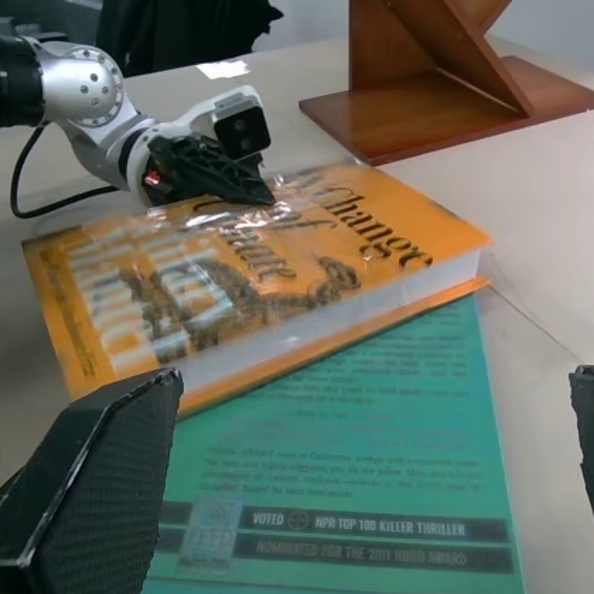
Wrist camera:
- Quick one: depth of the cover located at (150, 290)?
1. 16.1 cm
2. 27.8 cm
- 2
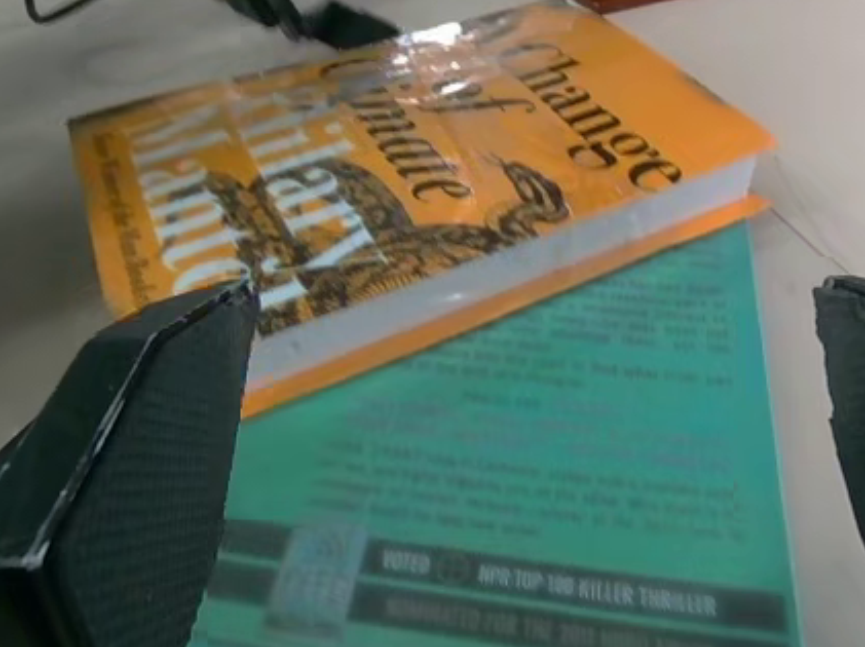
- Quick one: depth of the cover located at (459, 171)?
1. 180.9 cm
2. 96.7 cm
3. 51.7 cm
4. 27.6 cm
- 4
